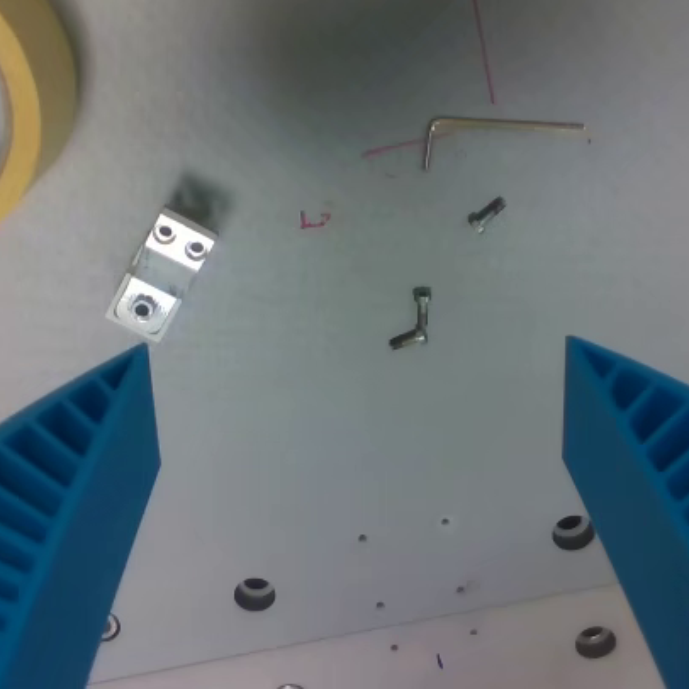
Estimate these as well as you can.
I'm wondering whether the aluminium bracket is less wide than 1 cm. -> Nope.
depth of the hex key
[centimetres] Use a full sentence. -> The distance from the camera to the hex key comes out to 36.9 cm.
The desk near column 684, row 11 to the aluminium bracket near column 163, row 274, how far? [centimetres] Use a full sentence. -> The direct distance between the desk and the aluminium bracket works out to 20.2 cm.
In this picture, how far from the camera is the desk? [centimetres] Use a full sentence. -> The camera sees the desk at a depth of 35.5 cm.
